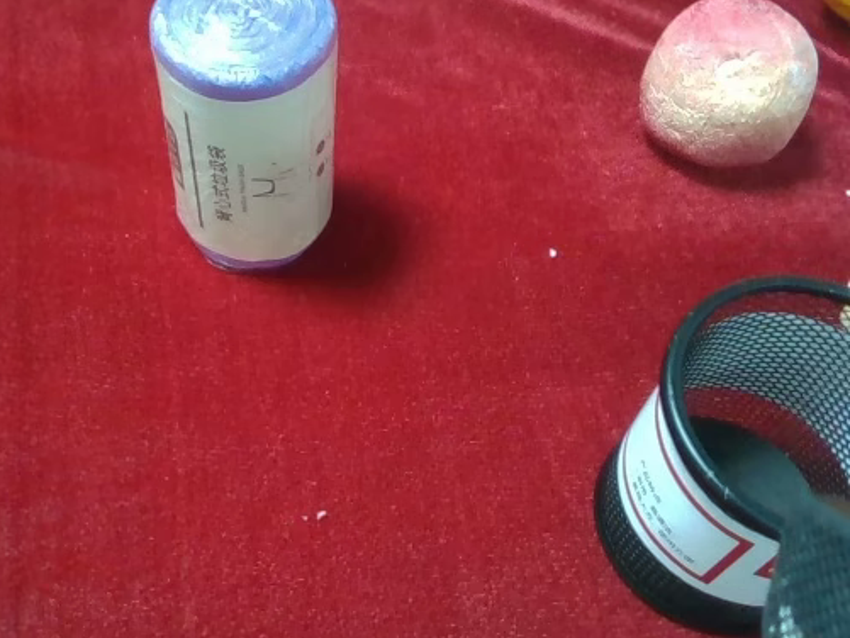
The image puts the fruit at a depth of 17 in.
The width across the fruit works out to 3 in.
